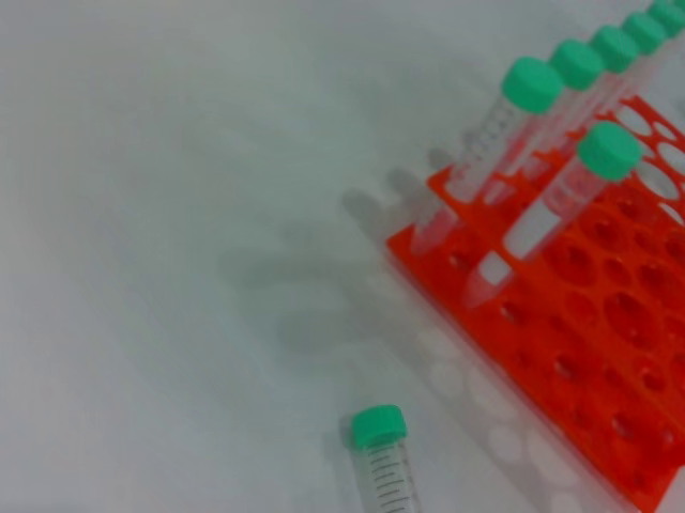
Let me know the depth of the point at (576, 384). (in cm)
Roughly 30.5cm.
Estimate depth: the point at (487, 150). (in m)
About 0.264m from the camera.
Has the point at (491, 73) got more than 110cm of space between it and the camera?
no
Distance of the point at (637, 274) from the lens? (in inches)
I'd estimate 11.8in.
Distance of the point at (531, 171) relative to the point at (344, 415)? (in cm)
About 15.1cm, straight-line.
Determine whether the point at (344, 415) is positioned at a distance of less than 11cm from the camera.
no
